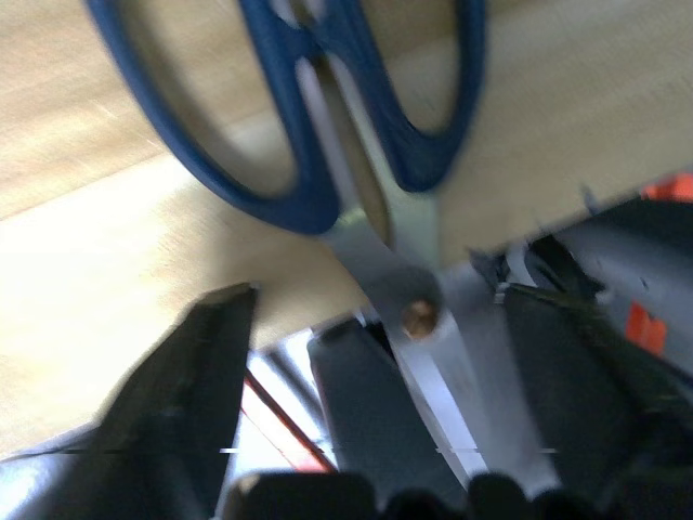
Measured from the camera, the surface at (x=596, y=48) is 5 in away.
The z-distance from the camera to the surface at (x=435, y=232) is 5 in.
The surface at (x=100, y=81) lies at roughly 4 in from the camera.
